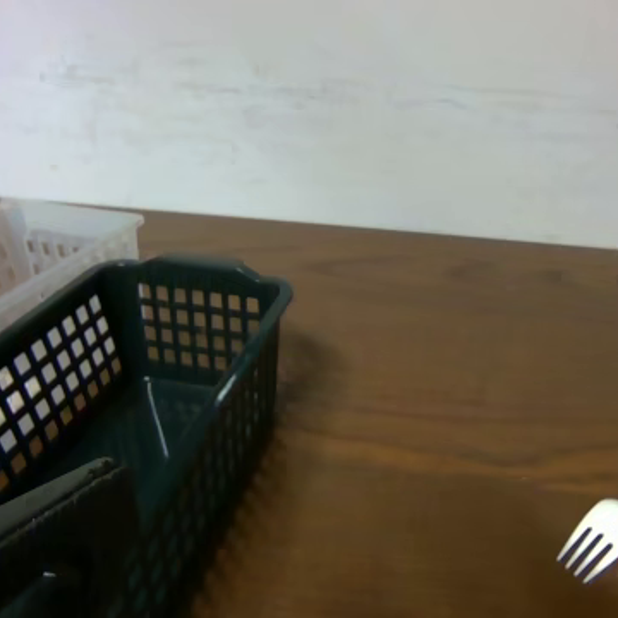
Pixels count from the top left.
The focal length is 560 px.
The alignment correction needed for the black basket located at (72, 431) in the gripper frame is 0.187 m left and 0.129 m down.
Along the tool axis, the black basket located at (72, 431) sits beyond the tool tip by 0.191 m.
